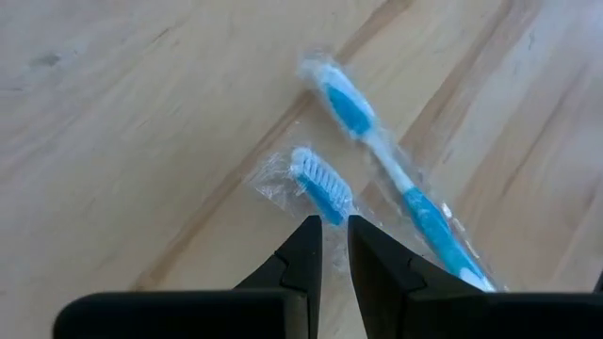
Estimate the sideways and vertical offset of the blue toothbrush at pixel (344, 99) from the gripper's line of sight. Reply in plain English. 0.6 centimeters to the right and 4.1 centimeters up to line up with the blue toothbrush at pixel (344, 99).
